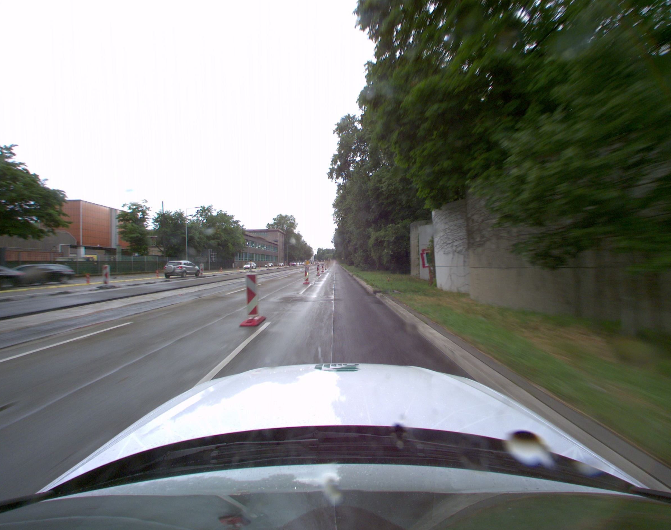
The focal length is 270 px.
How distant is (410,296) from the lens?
10.7m

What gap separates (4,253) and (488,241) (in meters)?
30.5

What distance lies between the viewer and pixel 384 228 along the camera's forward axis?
31.3 metres

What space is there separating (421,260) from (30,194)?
31.2m

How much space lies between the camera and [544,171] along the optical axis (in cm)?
438

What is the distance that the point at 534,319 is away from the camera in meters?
6.34

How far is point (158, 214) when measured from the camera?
44.2 metres

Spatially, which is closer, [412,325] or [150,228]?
[412,325]

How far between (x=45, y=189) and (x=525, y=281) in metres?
33.4

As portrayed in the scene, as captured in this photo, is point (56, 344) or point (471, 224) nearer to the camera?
point (56, 344)

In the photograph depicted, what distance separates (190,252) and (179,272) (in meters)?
30.4

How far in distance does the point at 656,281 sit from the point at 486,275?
11.8 ft

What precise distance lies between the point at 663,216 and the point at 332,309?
7182 millimetres

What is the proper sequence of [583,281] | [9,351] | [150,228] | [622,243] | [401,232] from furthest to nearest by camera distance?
[150,228]
[401,232]
[583,281]
[9,351]
[622,243]

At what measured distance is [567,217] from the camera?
609cm

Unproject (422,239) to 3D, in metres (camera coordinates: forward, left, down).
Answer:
(21.06, -6.80, -1.97)

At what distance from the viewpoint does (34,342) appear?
16.8 feet

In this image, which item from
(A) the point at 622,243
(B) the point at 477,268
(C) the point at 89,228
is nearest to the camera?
(A) the point at 622,243

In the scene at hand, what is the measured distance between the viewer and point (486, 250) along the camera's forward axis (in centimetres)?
882

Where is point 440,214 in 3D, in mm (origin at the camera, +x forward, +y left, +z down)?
(13620, -5270, -2509)

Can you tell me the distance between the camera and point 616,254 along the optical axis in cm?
473

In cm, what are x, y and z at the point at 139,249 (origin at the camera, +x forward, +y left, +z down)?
(3900, 2828, -224)

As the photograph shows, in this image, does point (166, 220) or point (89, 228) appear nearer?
point (166, 220)
